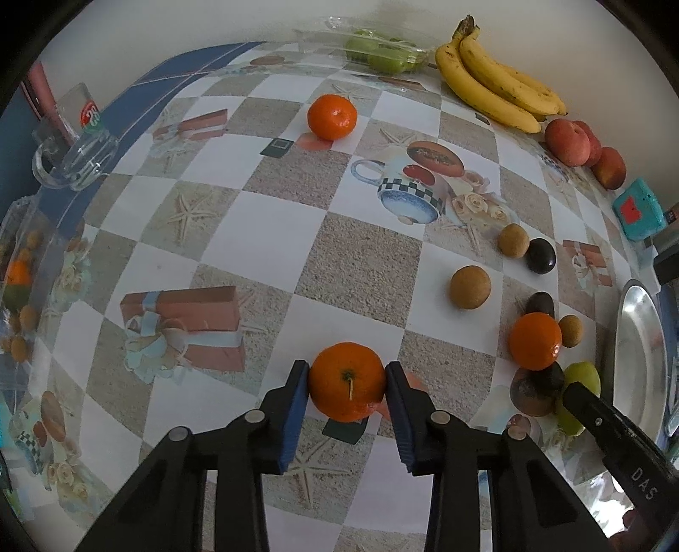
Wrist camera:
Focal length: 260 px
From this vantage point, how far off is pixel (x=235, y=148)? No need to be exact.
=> About 18 centimetres.
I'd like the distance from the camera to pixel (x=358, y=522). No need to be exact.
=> Approximately 11 centimetres.
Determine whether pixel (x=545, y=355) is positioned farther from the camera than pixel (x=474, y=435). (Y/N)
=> Y
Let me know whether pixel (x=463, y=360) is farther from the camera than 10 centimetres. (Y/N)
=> Y
